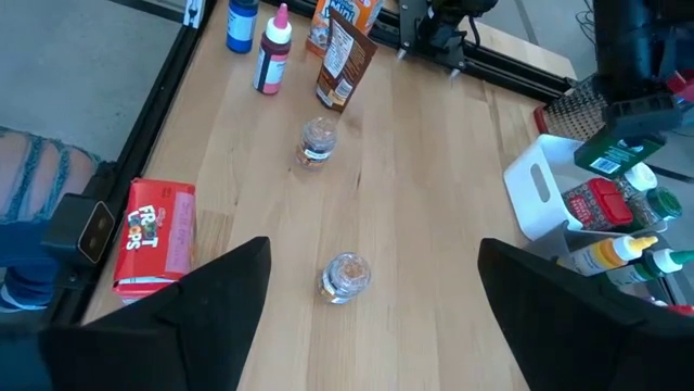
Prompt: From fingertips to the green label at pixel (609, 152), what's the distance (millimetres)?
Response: 433

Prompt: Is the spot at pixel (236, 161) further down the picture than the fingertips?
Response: No

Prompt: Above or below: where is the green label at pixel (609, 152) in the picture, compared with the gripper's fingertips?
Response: Above

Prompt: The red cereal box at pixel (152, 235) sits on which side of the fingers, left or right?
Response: left

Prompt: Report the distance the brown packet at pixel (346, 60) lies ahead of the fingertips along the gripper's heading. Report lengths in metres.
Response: 0.366

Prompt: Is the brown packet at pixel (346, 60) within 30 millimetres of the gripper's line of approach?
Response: No

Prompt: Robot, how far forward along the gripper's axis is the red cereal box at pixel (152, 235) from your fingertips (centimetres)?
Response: 9.7

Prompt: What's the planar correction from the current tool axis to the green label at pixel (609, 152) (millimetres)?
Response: right by 302; down by 43

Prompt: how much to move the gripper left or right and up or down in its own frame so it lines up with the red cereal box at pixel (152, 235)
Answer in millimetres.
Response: left by 129; down by 44

